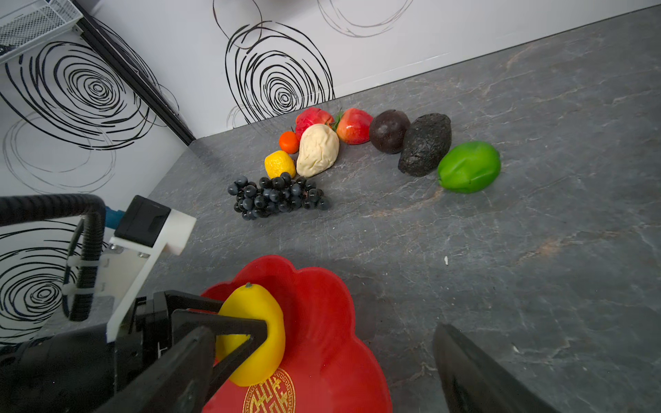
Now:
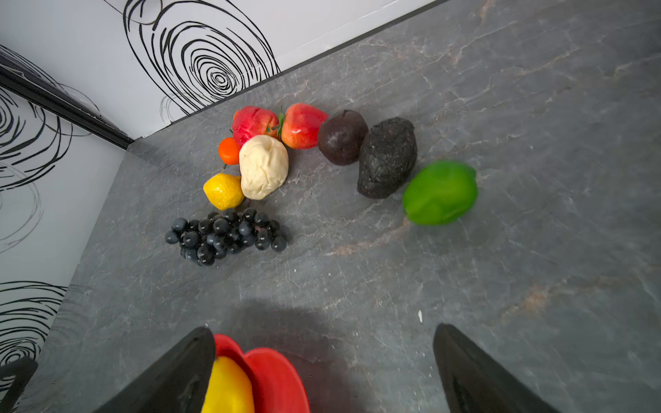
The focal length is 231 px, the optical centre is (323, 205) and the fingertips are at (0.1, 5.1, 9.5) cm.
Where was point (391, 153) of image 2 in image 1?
[431, 133]
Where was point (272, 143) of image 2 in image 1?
[330, 131]
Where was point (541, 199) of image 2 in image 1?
[553, 179]
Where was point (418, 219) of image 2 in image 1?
[449, 182]
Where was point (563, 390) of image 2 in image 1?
[574, 313]
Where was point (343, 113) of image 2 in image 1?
[393, 110]
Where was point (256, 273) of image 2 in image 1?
[297, 230]
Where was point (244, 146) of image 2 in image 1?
[307, 129]
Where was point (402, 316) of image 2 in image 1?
[430, 260]
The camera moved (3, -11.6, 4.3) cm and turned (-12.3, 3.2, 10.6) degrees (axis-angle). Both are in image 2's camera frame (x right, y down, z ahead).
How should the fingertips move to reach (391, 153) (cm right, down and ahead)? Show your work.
Same point in image 1: (431, 133)
Lens distortion: small
Corrected for the turn = (431, 133) rotated by (12.3, -3.2, -10.6) degrees = (405, 57)
Shift in y = 57 − 153 = -96 px
Pixels from centre = 57 − 205 = -148 px
Depth = (focal length × move down − pixels from centre × move ahead) ÷ shift = (231 × (-11.6) − (-148) × 4.3) ÷ (-96) = (-2679.6 − (-636.4)) ÷ (-96) = -2043.2 ÷ (-96) = 21.3 cm
Right of the camera ≈ 6.2 cm
Down from the camera ≈ -4.5 cm
Offset = (right, down, depth) − fingertips = (6.2, -4.5, 21.3) − (0.1, 5.1, 9.5) = (6.1, -9.6, 11.8) cm
Would the fingertips close on that exact spot? no
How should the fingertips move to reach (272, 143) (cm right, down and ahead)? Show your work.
Same point in image 1: (330, 131)
Lens distortion: small
Corrected for the turn = (330, 131) rotated by (12.3, -3.2, -10.6) degrees = (297, 73)
Shift in y = 73 − 143 = -70 px
Pixels from centre = 73 − 205 = -132 px
Depth = (focal length × move down − pixels from centre × move ahead) ÷ shift = (231 × (-11.6) − (-132) × 4.3) ÷ (-70) = (-2679.6 − (-567.6)) ÷ (-70) = -2112 ÷ (-70) = 30.2 cm
Right of the camera ≈ -6.6 cm
Down from the camera ≈ -7.5 cm
Offset = (right, down, depth) − fingertips = (-6.6, -7.5, 30.2) − (0.1, 5.1, 9.5) = (-6.7, -12.6, 20.7) cm
Would the fingertips close on that exact spot? no
